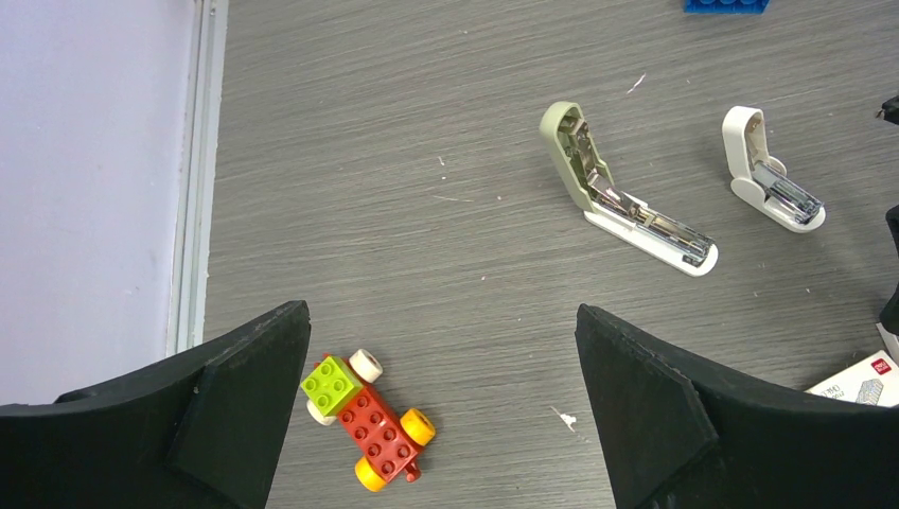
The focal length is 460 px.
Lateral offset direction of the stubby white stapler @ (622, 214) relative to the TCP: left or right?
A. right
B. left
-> A
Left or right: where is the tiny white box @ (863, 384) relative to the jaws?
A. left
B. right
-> B
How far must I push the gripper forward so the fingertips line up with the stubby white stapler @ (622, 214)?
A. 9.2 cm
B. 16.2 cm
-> B
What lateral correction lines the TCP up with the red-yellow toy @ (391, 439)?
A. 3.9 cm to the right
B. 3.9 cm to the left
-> B
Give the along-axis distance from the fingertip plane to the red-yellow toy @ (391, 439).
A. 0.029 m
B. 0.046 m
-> A
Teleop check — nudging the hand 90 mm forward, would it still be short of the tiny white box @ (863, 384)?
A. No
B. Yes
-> A
